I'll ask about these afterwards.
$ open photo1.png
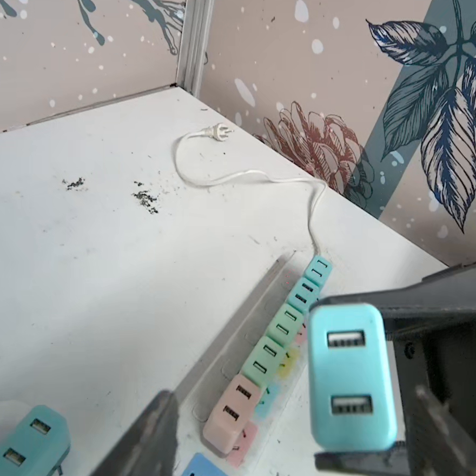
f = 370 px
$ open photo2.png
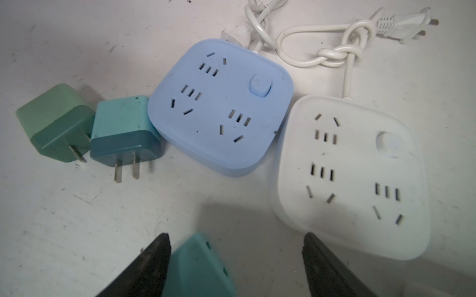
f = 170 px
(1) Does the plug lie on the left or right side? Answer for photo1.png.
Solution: Right
